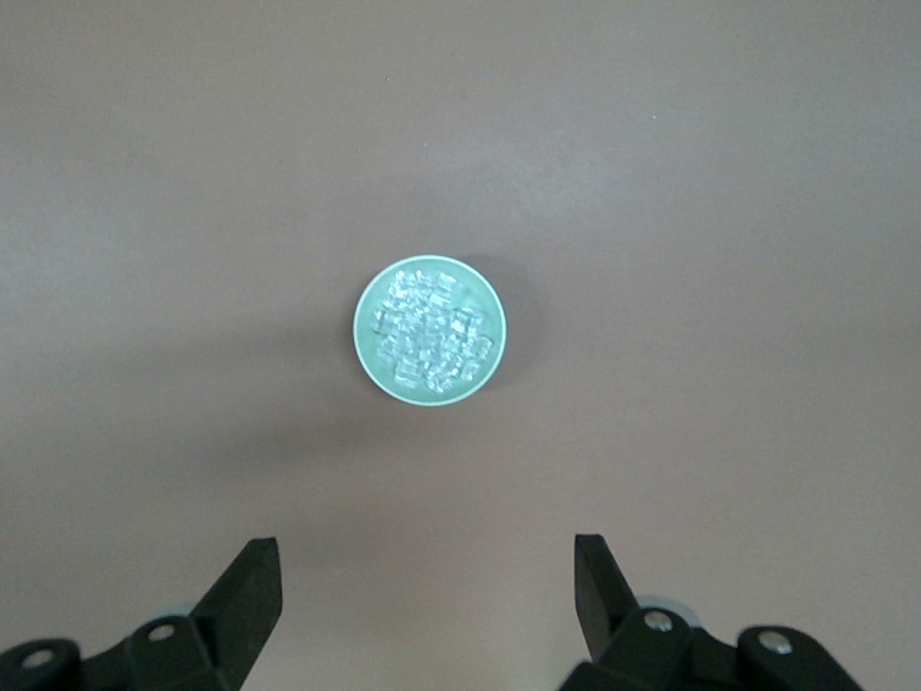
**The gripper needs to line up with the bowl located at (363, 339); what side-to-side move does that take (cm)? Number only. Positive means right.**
-7.6

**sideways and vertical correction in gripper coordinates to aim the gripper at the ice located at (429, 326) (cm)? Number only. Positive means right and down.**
[-1.8, -3.8]

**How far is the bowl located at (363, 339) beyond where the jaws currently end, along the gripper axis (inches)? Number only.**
13.6

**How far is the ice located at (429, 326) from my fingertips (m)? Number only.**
0.366

